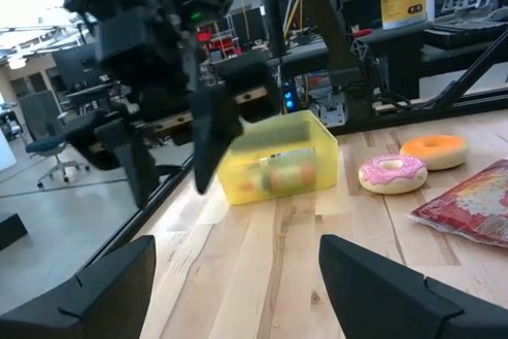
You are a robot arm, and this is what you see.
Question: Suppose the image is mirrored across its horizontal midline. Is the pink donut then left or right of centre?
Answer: right

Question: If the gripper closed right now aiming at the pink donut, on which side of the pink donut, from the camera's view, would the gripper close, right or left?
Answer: left

